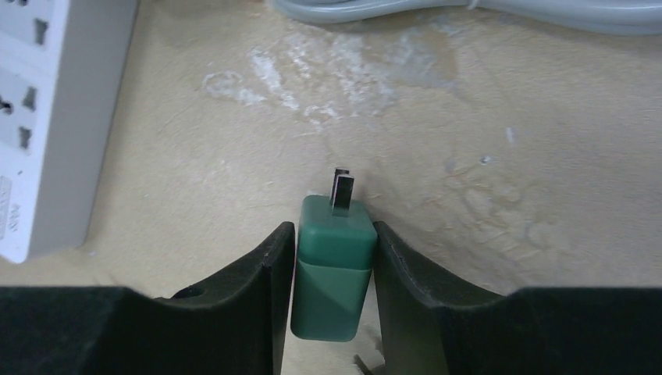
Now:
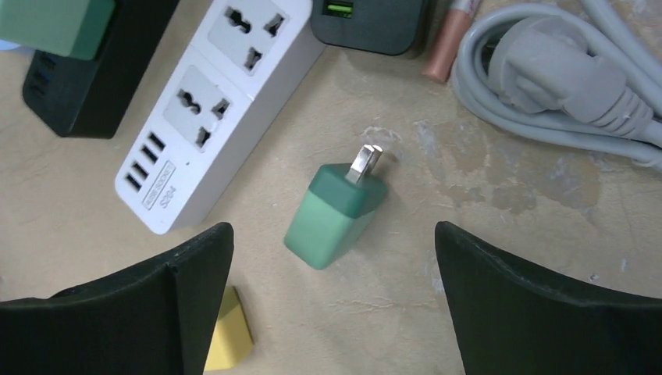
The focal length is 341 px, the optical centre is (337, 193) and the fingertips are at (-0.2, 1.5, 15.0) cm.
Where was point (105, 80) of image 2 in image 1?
out of view
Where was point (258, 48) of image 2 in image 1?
[41, 16]
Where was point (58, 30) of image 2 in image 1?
out of view
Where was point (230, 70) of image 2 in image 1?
[24, 52]
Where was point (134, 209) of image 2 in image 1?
out of view
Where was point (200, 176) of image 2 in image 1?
[36, 183]
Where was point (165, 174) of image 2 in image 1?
[4, 193]
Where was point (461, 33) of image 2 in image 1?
out of view
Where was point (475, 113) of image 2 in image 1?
[295, 17]
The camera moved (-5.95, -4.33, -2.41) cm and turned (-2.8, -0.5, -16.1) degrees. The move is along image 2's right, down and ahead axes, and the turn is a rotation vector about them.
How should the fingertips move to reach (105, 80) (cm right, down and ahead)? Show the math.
Match in image 1: out of view, so can't triangulate
Depth ≈ 20.4 cm
Right of the camera ≈ -14.1 cm
Down from the camera ≈ -6.8 cm
From the fingertips = (right, down, depth) - fingertips = (-14.1, -6.8, 20.4) - (-0.2, 1.5, 15.0) = (-13.9, -8.3, 5.4) cm
Between the fingers? no
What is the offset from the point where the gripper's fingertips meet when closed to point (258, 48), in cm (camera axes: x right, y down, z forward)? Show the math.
Match in image 1: (41, 16)
Lens distortion: small
Without the rotation = (41, 16) rotated by (2.8, 0.5, 16.1) degrees = (101, -82)
Disparity in x = 101 - 258 = -157 px
Pixels from centre = 101 - 337 = -236 px
Depth = (focal length * move right - pixels from centre * move ahead) / disparity = (341 * (-5.95) - (-236) * (-2.41)) / (-157) = (-2028.95 - 568.76) / (-157) = -2597.71 / (-157) = 16.5 cm
Right of the camera = (x - centre x) * depth / focal length = (258 - 337) * 16.5 / 341 = -3.8 cm
Down from the camera = (y - centre y) * depth / focal length = (48 - 193) * 16.5 / 341 = -7.0 cm
From the fingertips = (right, down, depth) - fingertips = (-3.8, -7.0, 16.5) - (-0.2, 1.5, 15.0) = (-3.6, -8.5, 1.5) cm
Between the fingers? no
